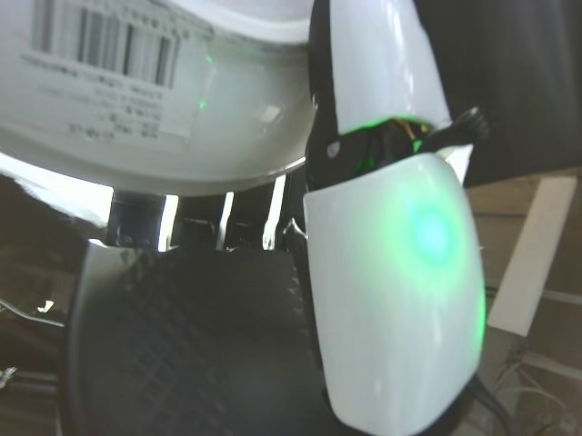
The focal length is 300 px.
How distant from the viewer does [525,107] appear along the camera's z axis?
77.2 centimetres

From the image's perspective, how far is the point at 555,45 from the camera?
0.647 metres

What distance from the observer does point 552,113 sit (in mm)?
768

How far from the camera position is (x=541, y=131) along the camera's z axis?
81.3 centimetres
